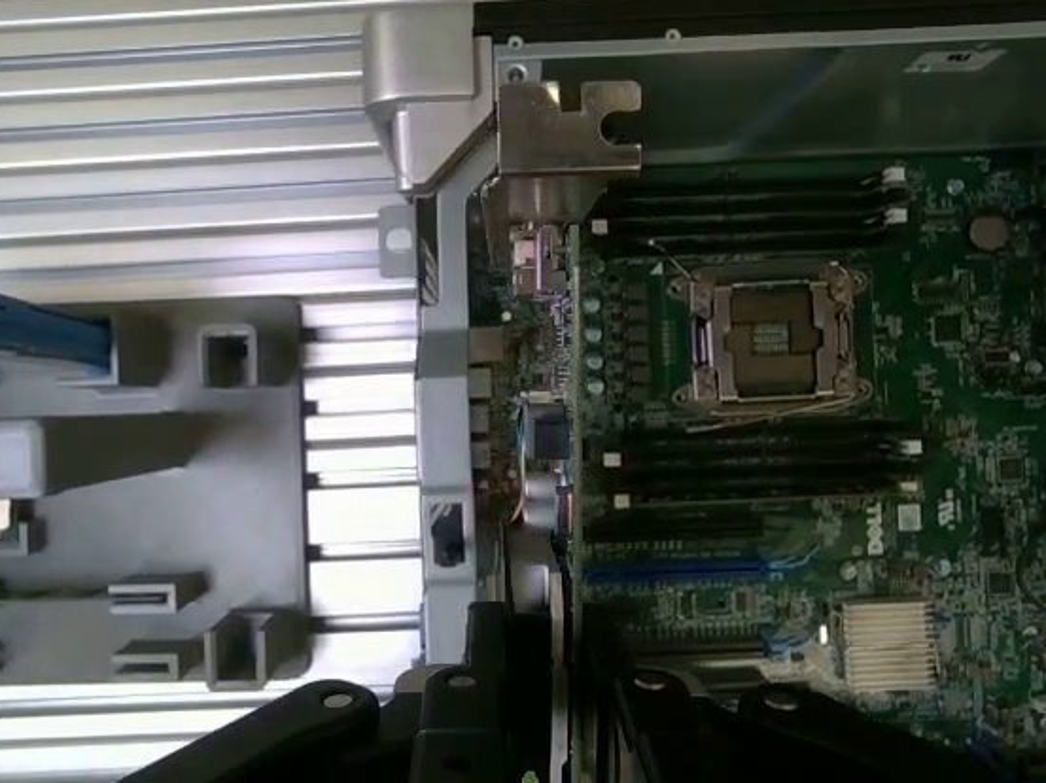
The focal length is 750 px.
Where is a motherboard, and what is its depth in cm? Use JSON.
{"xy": [770, 394], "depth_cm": 37.8}
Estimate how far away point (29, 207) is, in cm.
41.1
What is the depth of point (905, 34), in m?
0.233
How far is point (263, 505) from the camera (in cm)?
40.2
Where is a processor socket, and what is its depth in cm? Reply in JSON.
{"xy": [770, 324], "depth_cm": 37.8}
